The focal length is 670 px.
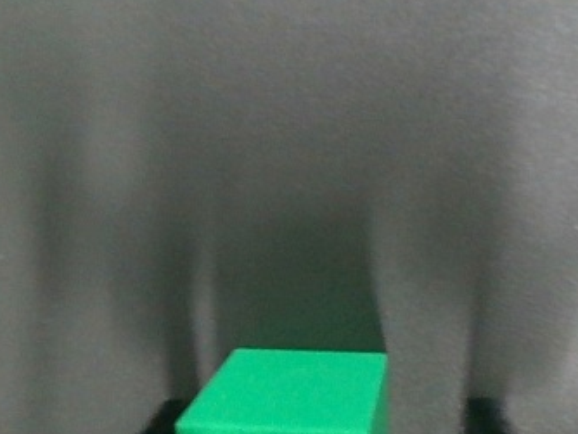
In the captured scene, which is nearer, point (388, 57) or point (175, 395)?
point (388, 57)

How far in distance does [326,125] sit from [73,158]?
0.06 m

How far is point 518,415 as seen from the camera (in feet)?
0.47

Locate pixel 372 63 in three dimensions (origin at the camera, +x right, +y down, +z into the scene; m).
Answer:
(0.017, -0.032, 0.136)

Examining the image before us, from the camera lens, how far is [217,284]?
0.15 metres

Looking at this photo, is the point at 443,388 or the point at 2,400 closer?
the point at 443,388

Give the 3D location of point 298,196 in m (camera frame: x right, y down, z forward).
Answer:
(0.002, -0.004, 0.145)

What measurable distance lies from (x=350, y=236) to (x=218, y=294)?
0.03 meters

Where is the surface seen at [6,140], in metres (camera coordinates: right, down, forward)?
(-0.063, -0.017, 0.158)

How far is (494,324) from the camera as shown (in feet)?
0.46

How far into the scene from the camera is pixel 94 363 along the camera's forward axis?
16.4 cm

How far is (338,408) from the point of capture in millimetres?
125

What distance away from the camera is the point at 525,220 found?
5.30 inches

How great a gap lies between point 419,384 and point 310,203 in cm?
4.7

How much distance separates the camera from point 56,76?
15.2 cm

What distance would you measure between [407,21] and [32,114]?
0.09 m

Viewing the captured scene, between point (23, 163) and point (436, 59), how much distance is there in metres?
0.10

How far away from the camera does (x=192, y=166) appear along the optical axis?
0.15 meters

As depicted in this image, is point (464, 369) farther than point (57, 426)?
No

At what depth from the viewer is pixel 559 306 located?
13.6 centimetres

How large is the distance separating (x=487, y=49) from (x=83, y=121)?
0.09m
